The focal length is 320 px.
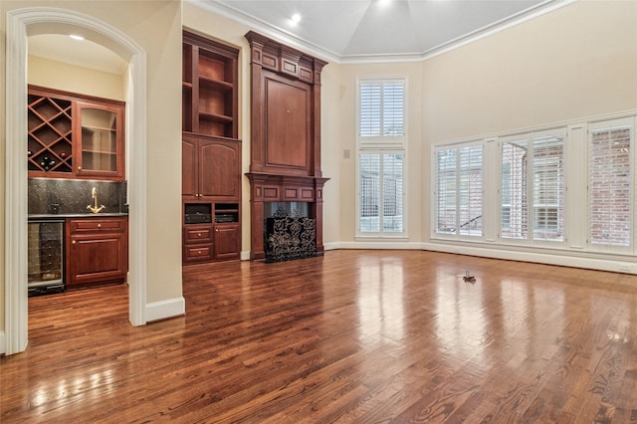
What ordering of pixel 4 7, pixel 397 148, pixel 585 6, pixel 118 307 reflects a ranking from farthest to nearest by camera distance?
1. pixel 397 148
2. pixel 585 6
3. pixel 118 307
4. pixel 4 7

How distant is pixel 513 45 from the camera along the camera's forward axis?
5.79 meters

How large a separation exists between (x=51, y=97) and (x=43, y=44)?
62 cm

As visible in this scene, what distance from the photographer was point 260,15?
18.8ft

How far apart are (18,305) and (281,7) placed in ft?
18.8

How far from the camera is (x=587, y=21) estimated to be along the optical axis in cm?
494

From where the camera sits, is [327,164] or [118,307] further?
[327,164]

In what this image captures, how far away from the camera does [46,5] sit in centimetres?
221

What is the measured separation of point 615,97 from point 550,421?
539 cm

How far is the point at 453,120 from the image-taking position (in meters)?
6.64

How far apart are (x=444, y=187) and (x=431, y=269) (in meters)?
2.54

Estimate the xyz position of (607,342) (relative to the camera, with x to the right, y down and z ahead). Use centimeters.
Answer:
(207, 94, 225)

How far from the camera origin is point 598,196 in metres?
4.83

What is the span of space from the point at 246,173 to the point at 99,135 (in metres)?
2.21

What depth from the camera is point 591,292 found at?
364cm

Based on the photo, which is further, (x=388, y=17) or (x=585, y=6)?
(x=388, y=17)

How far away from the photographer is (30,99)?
13.1ft

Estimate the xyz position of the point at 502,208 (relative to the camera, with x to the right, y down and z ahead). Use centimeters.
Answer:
(345, -7, 593)

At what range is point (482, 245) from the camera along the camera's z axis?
622 cm

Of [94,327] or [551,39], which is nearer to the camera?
[94,327]

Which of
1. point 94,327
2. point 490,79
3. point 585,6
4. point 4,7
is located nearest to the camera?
point 4,7

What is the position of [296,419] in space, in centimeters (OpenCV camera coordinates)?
(-10, 94, 144)

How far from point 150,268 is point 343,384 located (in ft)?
6.13
